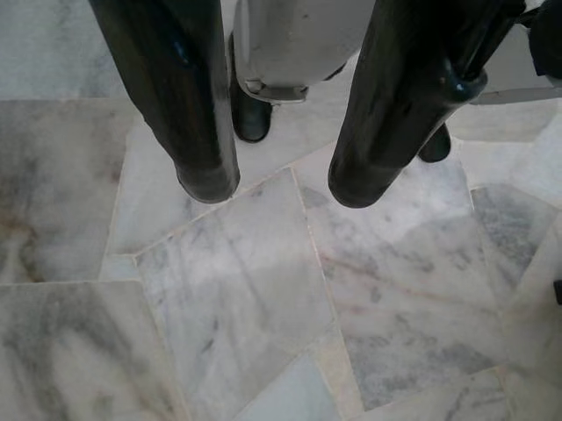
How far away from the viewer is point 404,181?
0.639 metres

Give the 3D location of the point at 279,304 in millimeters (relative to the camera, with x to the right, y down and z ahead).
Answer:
(-7, 174, 633)

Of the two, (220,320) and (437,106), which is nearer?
(437,106)

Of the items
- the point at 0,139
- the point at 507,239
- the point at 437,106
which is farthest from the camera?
the point at 507,239

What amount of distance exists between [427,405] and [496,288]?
0.873 feet

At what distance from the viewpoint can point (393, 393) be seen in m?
0.664

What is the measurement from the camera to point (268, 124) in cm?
59.8

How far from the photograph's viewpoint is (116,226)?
0.597 m

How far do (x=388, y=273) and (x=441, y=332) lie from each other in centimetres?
16.1

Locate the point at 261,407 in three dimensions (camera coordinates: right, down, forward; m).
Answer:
(-0.041, 0.368, 0.641)

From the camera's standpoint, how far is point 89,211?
59.1 cm

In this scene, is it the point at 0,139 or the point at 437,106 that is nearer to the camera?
the point at 437,106

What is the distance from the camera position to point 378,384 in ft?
2.163

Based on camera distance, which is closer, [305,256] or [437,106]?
[437,106]

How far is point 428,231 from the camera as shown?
0.651m

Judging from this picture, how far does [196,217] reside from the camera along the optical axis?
609mm

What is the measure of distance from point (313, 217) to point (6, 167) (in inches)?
20.68

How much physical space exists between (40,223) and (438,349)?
75.9 centimetres

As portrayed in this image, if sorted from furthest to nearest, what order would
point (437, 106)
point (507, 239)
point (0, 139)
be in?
point (507, 239), point (0, 139), point (437, 106)

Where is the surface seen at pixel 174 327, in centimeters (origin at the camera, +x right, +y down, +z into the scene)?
(-19.5, 21.1, 61.7)

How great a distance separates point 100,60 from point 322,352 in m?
0.643

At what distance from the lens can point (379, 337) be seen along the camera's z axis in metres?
0.654

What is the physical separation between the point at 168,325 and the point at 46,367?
8.56 inches
